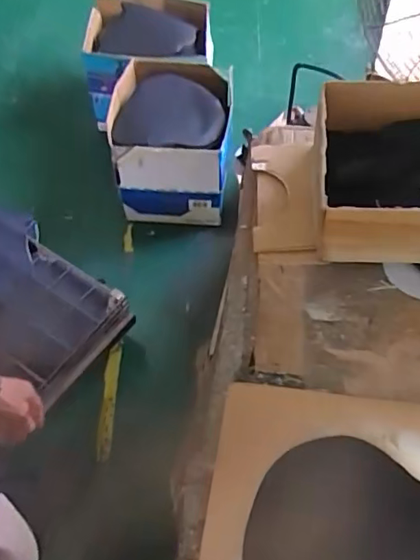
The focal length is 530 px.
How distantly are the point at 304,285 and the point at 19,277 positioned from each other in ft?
3.428

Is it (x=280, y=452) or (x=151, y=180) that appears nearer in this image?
(x=280, y=452)

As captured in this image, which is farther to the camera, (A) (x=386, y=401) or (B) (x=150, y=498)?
(B) (x=150, y=498)

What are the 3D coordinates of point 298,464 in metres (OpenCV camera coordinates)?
(0.123, 0.253, 0.709)

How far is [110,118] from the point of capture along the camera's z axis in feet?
6.249

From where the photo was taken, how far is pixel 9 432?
32.64 inches

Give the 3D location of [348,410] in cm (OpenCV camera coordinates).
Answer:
(20.0, 18.8, 73.9)

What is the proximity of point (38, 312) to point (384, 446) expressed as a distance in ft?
3.645

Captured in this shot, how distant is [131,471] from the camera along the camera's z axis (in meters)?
1.485

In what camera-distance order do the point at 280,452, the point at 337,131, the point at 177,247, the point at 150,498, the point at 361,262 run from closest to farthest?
the point at 280,452 < the point at 361,262 < the point at 337,131 < the point at 150,498 < the point at 177,247

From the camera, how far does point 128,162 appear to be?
1.719m

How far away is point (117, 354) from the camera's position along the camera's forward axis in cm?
164.4

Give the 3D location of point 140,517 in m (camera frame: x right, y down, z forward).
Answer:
(-0.183, 0.633, 1.407)

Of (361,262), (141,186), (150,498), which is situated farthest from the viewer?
(141,186)

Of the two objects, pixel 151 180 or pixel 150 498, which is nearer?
pixel 150 498

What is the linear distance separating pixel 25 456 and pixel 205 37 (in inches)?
63.03

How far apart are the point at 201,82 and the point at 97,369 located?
105.6 cm

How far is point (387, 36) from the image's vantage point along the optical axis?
1110mm

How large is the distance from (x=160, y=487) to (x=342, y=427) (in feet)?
2.882

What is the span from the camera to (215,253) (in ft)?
6.173

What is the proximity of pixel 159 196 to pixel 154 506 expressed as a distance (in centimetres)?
97.2

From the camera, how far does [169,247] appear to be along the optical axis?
1972mm

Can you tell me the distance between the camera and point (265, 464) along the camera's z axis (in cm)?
71.4
